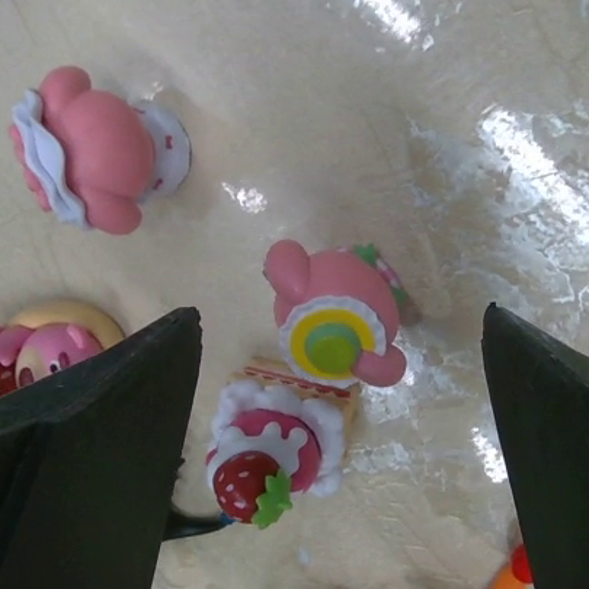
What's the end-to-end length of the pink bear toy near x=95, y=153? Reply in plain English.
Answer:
Tip to tip, the pink bear toy near x=95, y=153 measures about 2.5 inches.
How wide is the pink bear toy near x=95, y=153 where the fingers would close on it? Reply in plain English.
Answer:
Edge to edge, the pink bear toy near x=95, y=153 spans 1.8 inches.
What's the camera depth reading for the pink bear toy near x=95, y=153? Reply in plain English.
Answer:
The distance from the camera to the pink bear toy near x=95, y=153 is 7.2 inches.
